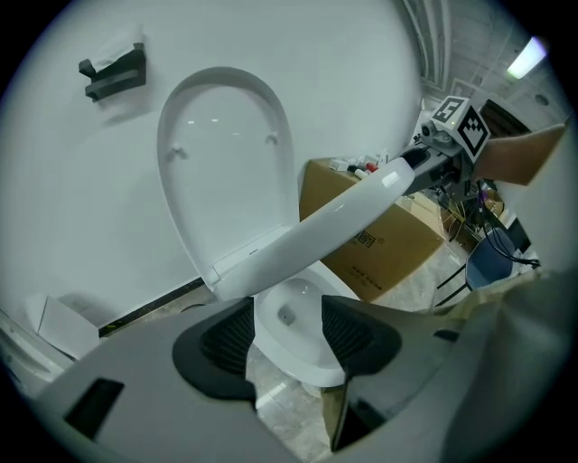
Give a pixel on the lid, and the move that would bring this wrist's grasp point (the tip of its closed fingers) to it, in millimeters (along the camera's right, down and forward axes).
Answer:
(227, 173), offset (-168, -207, 211)

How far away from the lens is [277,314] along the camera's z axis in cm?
59.4

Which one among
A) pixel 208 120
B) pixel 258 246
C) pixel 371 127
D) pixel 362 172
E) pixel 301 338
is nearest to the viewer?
pixel 208 120

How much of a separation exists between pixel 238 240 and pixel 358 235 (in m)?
0.61

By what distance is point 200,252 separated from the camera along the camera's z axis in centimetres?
35.0

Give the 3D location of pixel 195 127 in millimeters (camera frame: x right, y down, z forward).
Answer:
(-200, -225, 217)

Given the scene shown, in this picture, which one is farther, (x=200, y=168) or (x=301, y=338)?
(x=301, y=338)

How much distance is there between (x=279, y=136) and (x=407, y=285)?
1436 mm

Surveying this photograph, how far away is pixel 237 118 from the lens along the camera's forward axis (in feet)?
0.89

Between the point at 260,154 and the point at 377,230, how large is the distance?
0.62 meters

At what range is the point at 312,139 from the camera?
27.41 inches

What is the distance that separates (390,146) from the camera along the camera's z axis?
153.6cm

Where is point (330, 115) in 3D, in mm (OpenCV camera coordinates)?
(247, -700, 650)

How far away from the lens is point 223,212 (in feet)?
1.18

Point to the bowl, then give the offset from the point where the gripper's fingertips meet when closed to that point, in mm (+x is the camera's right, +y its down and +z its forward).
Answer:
(289,339), offset (-4, 438, 422)

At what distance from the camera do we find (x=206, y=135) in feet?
0.79

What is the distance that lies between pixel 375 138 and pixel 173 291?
2.16m

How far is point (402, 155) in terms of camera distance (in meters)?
0.19

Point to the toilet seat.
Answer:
(334, 218)

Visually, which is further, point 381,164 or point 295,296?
point 381,164
